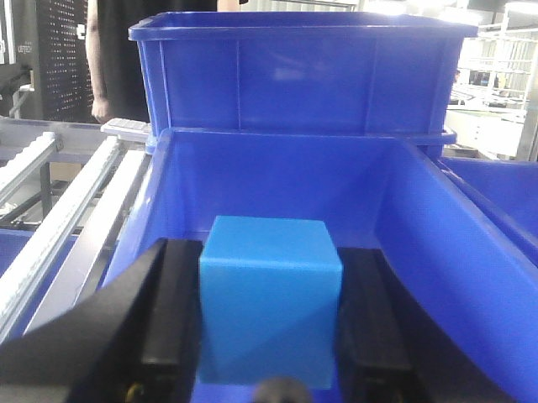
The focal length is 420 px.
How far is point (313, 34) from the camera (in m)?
0.556
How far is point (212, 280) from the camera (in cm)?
10.5
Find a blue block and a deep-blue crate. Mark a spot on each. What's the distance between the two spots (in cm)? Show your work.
Blue block: pixel (271, 297), depth ≈ 10.6 cm
Deep-blue crate: pixel (420, 253), depth ≈ 52.1 cm
Gap in the image plane ≈ 20.6 cm
Depth gap = 52.1 − 10.6 = 41.5 cm
Distance = √(gap in the image plane² + depth gap²) = √(20.6² + 41.5²) = 46.3 cm
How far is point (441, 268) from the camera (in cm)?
47.1
